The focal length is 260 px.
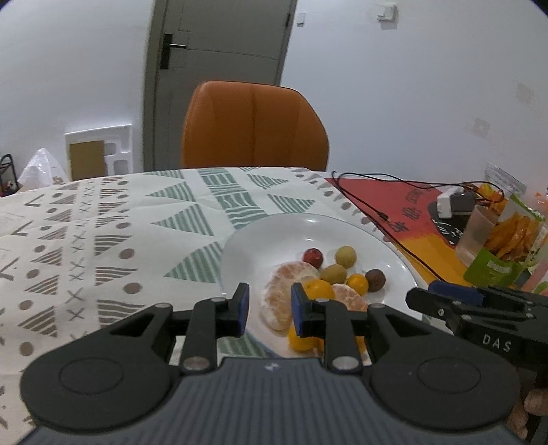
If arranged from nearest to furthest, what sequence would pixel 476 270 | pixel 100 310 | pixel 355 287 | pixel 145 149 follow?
pixel 100 310
pixel 355 287
pixel 476 270
pixel 145 149

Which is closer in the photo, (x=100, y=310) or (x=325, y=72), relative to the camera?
(x=100, y=310)

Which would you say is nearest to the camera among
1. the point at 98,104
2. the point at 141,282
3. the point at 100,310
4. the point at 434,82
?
the point at 100,310

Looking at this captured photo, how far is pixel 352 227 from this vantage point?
1.028ft

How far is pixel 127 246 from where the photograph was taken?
0.26 metres

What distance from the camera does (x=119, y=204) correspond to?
32.5 centimetres

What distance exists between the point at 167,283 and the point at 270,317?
4.23 inches

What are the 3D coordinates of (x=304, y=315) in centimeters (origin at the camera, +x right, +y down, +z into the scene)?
(1.4, 3.6, 10.2)

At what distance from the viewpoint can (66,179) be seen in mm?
1153

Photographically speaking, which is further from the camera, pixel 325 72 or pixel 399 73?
pixel 325 72

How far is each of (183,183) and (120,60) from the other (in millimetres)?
1332

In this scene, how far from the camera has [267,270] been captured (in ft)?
0.88

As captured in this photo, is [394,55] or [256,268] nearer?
[256,268]

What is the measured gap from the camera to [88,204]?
314mm

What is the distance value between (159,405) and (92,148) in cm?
168.6

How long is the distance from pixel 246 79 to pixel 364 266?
5.178 feet

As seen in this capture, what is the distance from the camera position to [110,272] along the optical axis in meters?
0.23

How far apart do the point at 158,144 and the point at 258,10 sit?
1.11 metres

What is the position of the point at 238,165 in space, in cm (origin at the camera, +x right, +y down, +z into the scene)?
(-9.6, -18.5, 73.0)

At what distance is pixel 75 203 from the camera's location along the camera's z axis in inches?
12.11

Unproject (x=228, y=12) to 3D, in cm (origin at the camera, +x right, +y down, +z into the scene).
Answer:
(-26.4, -132.9, 112.8)

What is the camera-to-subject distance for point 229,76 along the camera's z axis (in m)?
1.40

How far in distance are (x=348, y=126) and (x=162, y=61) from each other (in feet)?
3.72
